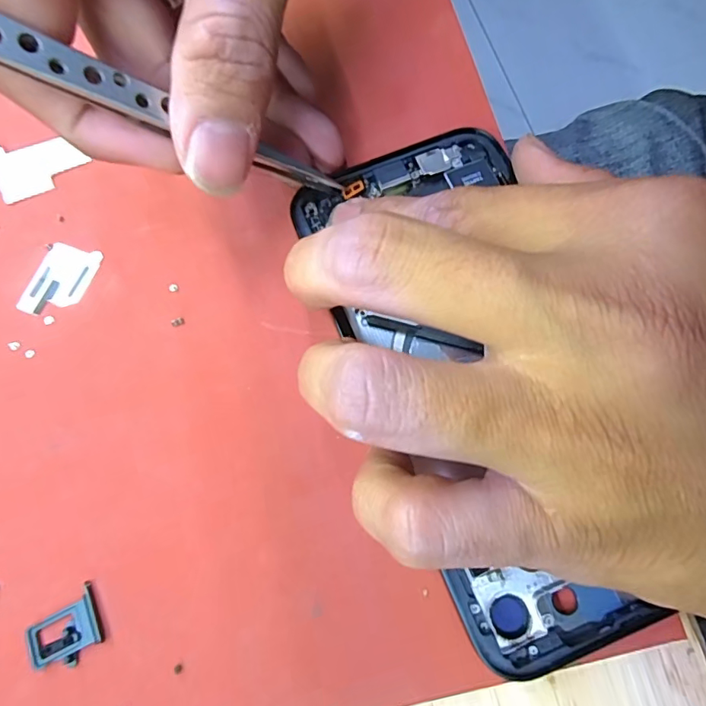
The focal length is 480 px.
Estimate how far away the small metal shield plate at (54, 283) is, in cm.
15.2
